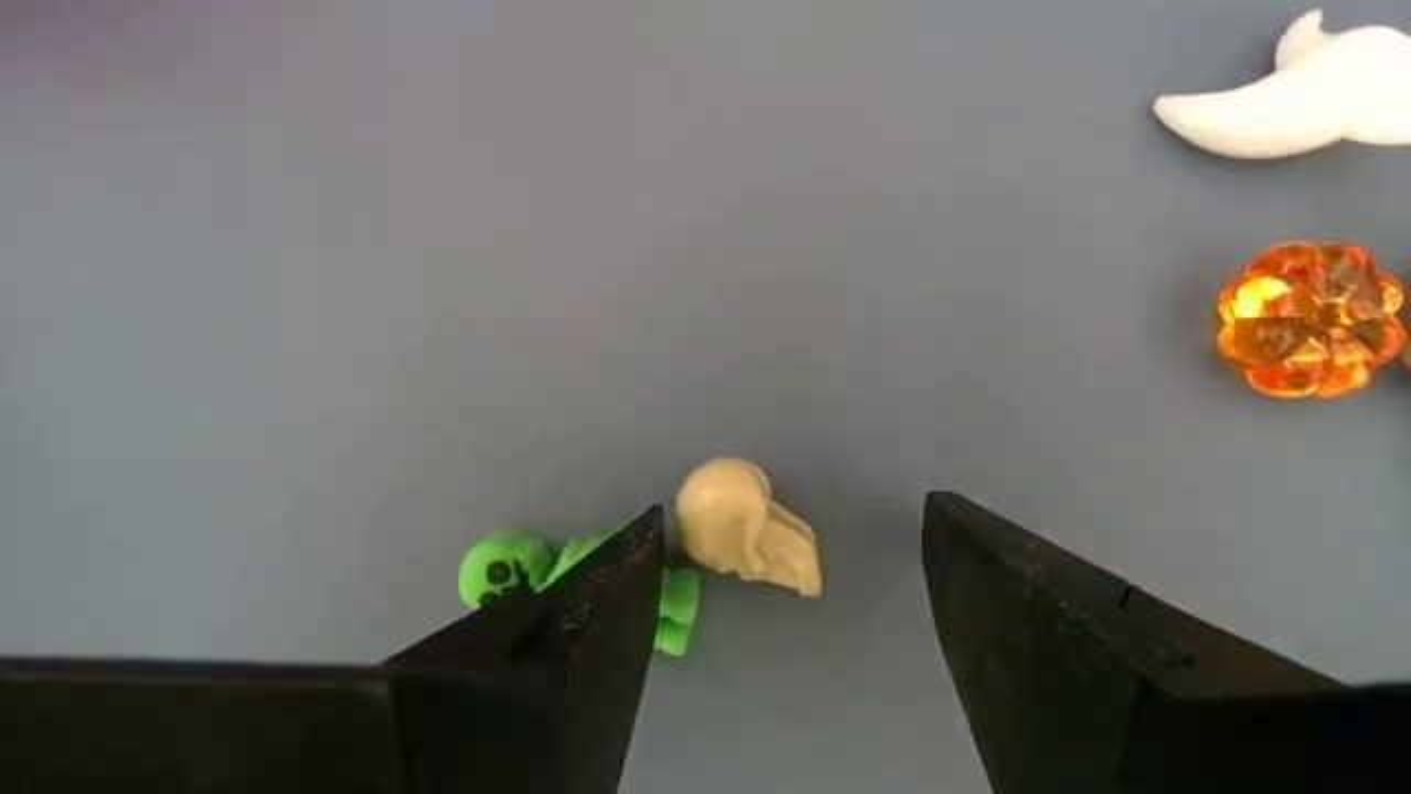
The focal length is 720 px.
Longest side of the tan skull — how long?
2.1 cm, roughly.

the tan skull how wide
I'd estimate 1.4 cm.

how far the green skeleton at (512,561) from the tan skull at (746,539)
approx 3.4 cm

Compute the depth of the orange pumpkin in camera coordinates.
Roughly 10.3 cm from the viewpoint.

